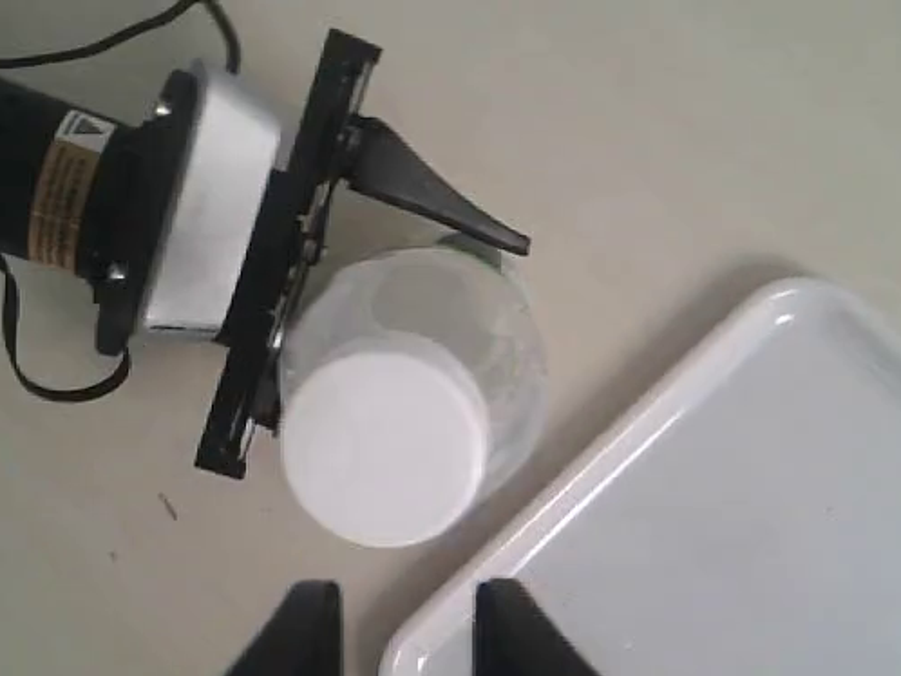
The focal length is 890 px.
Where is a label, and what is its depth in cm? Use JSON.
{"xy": [80, 143], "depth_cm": 29.7}
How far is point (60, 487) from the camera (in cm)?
40.1
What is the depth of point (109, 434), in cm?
40.2
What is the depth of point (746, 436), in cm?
37.3
